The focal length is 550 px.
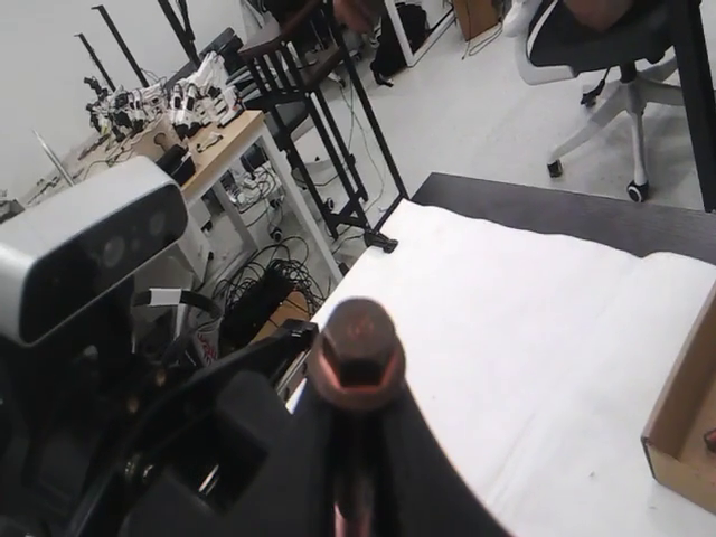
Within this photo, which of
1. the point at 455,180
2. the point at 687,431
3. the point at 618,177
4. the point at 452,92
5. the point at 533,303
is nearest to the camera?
the point at 687,431

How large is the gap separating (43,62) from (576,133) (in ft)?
8.709

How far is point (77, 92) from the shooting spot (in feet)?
10.006

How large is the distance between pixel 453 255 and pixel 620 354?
25.6cm

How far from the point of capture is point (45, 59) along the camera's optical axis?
2.957 metres

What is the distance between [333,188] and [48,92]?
1.641 metres

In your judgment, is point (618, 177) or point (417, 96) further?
point (417, 96)

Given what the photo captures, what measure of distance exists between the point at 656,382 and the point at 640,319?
0.067 metres

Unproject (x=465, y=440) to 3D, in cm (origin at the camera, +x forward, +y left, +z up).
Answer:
(49.5, -9.3, -17.0)

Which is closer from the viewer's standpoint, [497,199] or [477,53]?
[497,199]

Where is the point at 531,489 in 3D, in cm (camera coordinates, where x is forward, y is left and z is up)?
(43.3, -13.2, -18.6)

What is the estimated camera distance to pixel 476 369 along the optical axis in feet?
1.798

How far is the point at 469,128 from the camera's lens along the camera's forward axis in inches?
101.24

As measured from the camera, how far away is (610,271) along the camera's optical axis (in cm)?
55.4

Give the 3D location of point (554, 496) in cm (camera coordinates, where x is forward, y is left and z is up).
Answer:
(42.1, -14.5, -18.5)

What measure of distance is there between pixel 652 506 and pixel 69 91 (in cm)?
332.2

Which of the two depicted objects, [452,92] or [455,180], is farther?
[452,92]

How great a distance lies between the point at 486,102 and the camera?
2672mm

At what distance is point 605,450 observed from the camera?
427 millimetres

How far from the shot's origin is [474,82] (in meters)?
2.917

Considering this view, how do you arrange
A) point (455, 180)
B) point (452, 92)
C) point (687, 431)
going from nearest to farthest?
point (687, 431) < point (455, 180) < point (452, 92)

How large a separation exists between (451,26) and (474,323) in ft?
11.871

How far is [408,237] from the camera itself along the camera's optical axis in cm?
78.3
